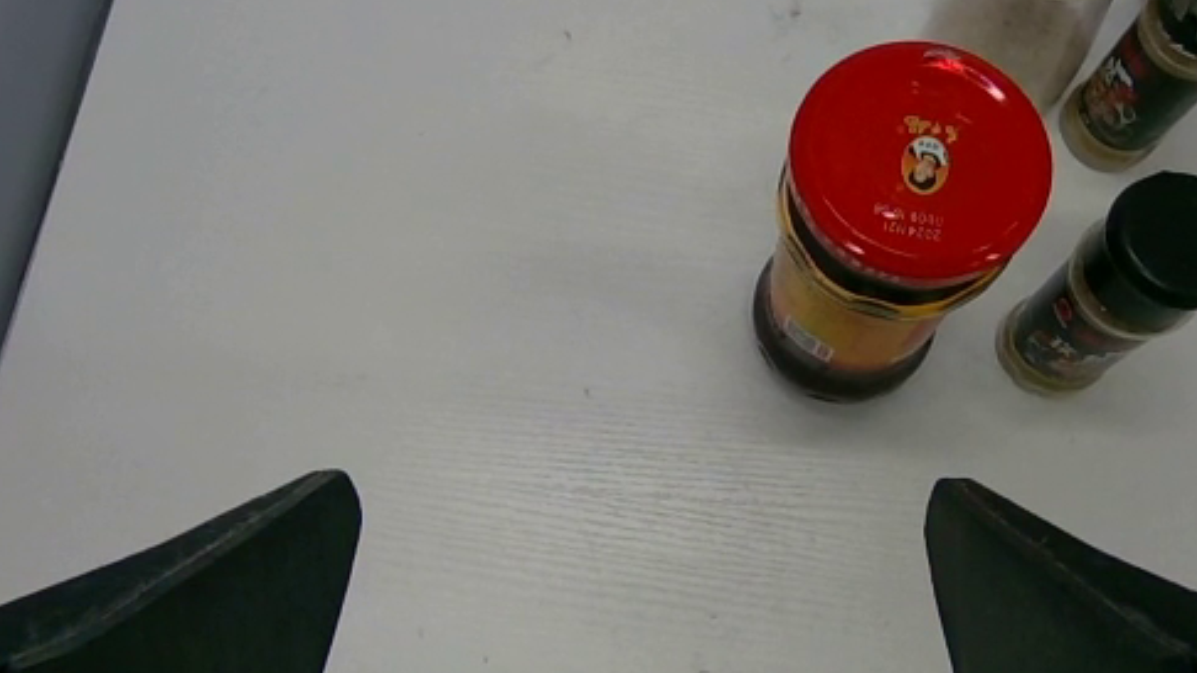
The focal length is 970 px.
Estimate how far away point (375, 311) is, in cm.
36.3
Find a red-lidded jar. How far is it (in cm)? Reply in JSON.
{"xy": [919, 161], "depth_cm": 23.1}
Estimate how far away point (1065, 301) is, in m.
0.299
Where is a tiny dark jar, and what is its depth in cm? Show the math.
Position in the image: (1171, 247)
Edge pixels: (1079, 246), (1165, 331)
Size in pixels = √((1165 − 1079)² + (331 − 246)²) = 121 px
True size ≈ 3.4 cm
Depth = focal length × true size ÷ size in pixels = 970 × 3.4 ÷ 121 = 27.3 cm
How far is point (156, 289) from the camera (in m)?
0.365
